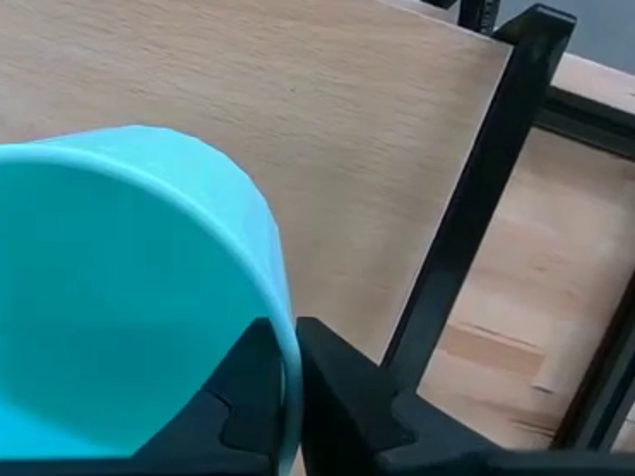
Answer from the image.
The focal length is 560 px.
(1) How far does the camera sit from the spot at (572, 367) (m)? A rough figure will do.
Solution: Around 0.37 m.
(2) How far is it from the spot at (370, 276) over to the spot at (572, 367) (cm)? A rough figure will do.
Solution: 23 cm
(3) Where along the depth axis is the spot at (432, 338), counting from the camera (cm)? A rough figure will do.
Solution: Its depth is about 17 cm.
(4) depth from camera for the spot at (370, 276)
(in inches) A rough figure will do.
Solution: 8 in or so.
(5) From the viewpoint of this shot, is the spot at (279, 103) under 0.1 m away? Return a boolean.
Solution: false
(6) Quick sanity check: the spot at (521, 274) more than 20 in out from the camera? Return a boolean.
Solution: false
